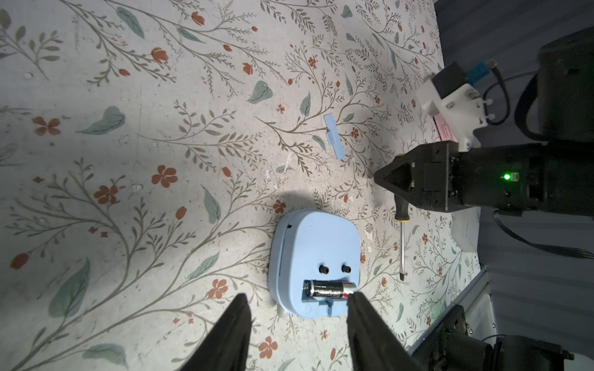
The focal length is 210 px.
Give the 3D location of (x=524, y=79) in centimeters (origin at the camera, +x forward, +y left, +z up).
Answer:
(46.2, -50.9, 22.1)

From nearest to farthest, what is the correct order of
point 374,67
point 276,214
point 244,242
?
point 244,242 → point 276,214 → point 374,67

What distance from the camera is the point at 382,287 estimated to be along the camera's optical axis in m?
0.293

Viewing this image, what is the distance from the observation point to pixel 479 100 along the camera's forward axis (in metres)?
0.213

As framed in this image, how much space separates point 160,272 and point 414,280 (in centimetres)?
36.0

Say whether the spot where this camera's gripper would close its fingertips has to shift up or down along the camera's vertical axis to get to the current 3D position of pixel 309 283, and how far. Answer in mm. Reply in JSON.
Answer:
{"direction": "down", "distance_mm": 29}

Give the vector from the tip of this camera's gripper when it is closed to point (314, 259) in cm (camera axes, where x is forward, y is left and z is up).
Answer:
(9.0, -1.6, -1.1)

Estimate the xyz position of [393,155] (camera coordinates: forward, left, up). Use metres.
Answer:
(0.349, -0.163, 0.048)

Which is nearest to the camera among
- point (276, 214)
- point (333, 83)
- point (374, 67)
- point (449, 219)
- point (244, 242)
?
point (244, 242)

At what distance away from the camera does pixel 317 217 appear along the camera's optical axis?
0.192 metres

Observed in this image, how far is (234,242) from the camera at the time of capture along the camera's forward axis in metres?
0.185

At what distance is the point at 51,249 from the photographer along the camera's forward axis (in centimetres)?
12.3

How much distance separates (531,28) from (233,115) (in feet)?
2.201

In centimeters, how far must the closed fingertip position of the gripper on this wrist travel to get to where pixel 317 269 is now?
9.3

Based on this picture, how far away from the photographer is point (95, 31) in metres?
0.147

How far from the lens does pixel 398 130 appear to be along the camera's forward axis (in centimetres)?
36.9

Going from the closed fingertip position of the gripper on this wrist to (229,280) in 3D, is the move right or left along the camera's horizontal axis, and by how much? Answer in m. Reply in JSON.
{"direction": "left", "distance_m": 0.057}

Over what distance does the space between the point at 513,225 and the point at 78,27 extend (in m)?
0.780

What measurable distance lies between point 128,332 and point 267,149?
0.169 meters

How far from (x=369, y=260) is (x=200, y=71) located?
284 mm

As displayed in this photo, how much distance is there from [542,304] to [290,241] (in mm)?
667

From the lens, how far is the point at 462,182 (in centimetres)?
20.6

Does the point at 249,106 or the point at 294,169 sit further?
the point at 294,169

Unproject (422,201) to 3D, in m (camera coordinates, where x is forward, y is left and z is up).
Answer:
(0.221, -0.135, -0.016)

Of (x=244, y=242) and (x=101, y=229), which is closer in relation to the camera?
(x=101, y=229)

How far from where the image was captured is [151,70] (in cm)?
16.3

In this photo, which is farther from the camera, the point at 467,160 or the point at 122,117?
the point at 467,160
